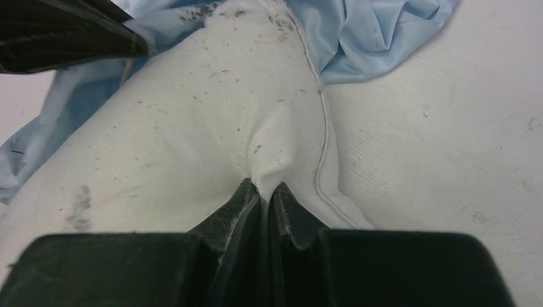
Question: Does the gap between the lens and the spot at (442, 240) exceed 0.067 meters? Answer yes or no.
Answer: No.

Question: Work out how much farther the spot at (72, 220) lies from the camera than the spot at (57, 255) does.
Answer: 0.112 meters.

Question: Who's farther from the camera here, the spot at (153, 163) or the spot at (387, 167)?
Answer: The spot at (387, 167).

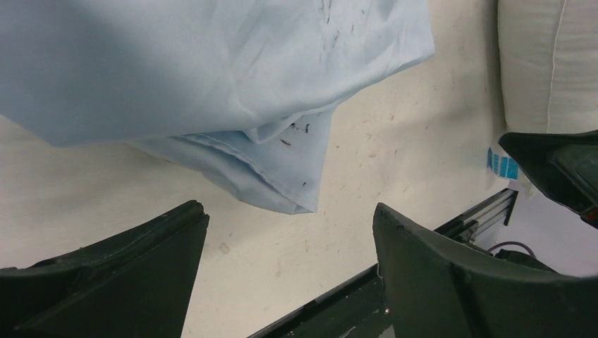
Question: Does the gap between the lens and the spot at (481, 260) exceed 0.04 meters? Answer yes or no.
Answer: Yes.

Question: Work out how much farther the spot at (338, 241) lies from the camera than the spot at (260, 136) does.
Answer: 0.156 meters.

Question: Who's farther from the camera here, the spot at (446, 209) or the spot at (171, 301)?
Answer: The spot at (446, 209).

